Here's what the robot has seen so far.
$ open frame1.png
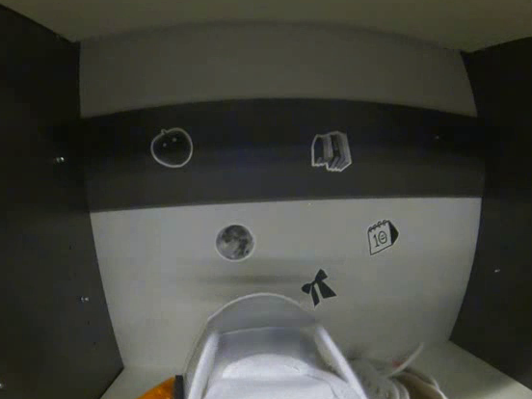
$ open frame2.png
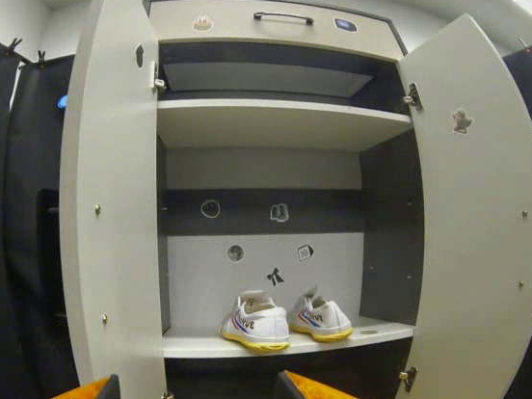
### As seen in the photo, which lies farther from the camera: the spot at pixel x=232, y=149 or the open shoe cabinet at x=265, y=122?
the spot at pixel x=232, y=149

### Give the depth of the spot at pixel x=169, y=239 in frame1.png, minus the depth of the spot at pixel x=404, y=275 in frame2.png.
-0.253m

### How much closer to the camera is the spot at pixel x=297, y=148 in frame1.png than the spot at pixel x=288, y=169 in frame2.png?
0.424m

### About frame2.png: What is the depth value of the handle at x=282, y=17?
0.486m

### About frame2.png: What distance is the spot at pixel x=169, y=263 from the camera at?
0.656m

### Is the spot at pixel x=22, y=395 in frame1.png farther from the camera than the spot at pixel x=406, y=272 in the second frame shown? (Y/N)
N

